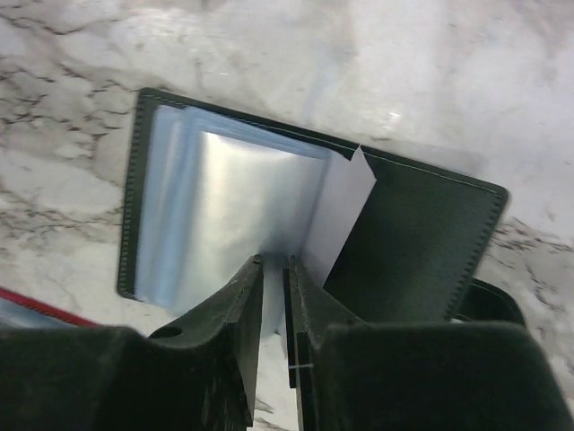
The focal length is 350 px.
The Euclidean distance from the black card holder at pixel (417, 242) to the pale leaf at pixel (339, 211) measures 42 mm.
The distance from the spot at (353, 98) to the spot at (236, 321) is 107 mm.
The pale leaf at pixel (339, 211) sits 139 mm from the camera.
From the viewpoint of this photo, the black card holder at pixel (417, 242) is 155 mm away.
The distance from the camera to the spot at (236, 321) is 81 mm.
